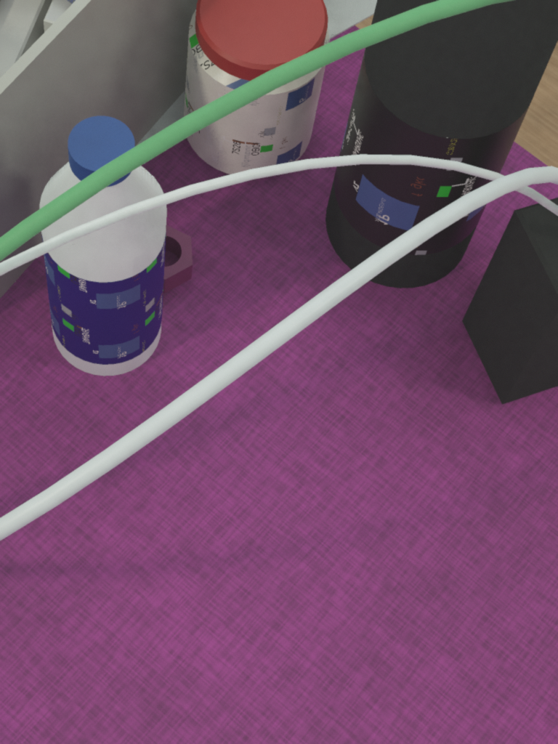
(1) Tell me which of point (55, 11) and the bottle near (107, 261) is more distant from the lens.
Solution: Point (55, 11)
(2) Say which is more distant from the camera: point (75, 233) or the jar near (243, 55).
Solution: The jar near (243, 55)
(3) What is the Euclidean distance between point (552, 248) and the jar near (243, 55)?
Solution: 7.7 inches
(4) Find the depth of point (555, 338).
Solution: 28.8 inches
(5) Estimate depth: point (377, 280).
Solution: 32.5 inches
